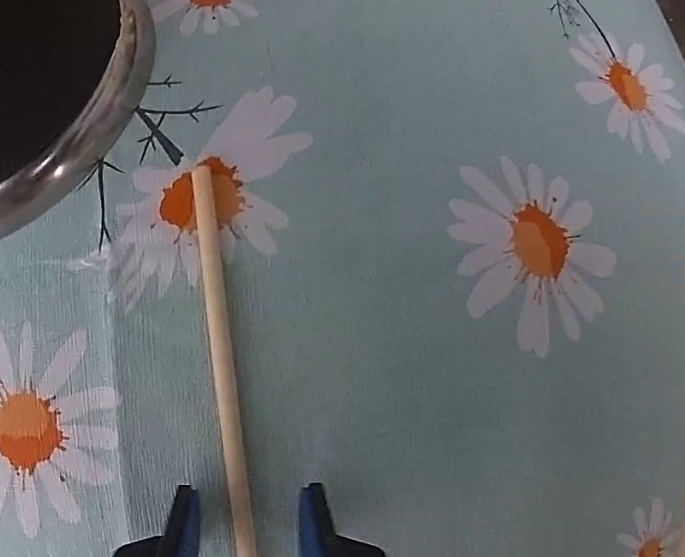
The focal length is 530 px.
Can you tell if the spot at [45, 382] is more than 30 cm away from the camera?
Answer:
no
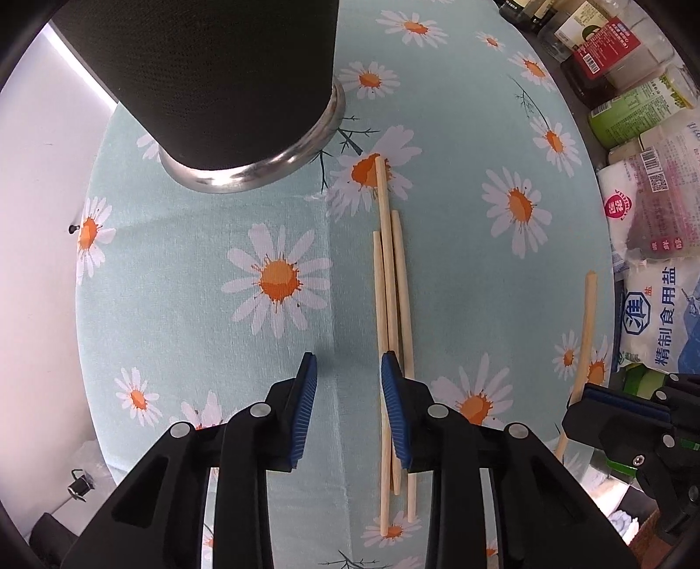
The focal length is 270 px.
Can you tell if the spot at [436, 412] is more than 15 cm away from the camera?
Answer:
no
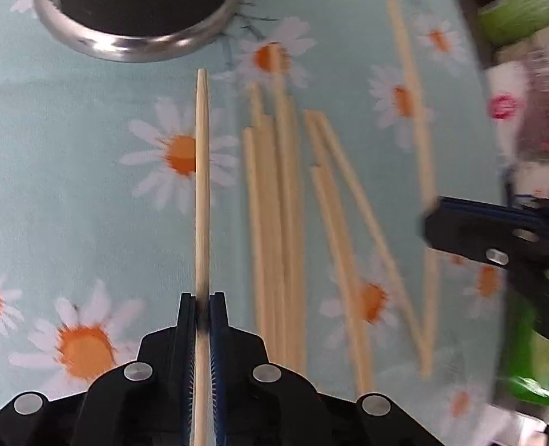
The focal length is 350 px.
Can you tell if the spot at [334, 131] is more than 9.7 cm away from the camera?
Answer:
yes
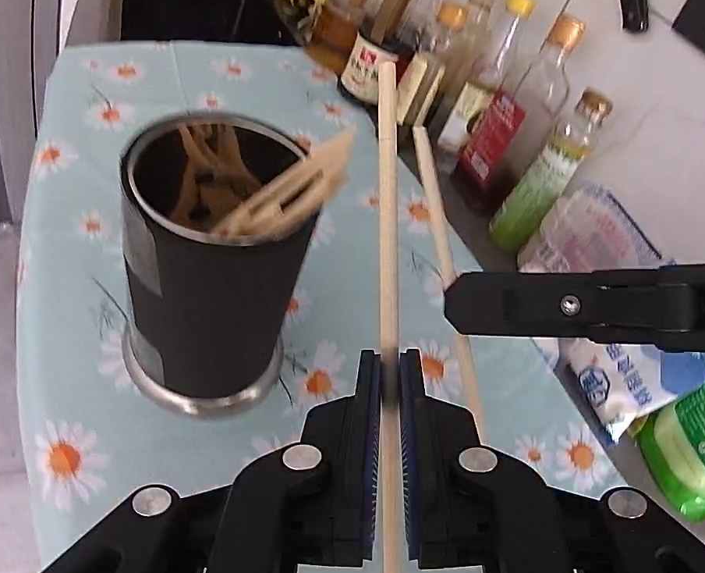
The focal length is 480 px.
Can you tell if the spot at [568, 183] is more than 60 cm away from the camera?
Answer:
no
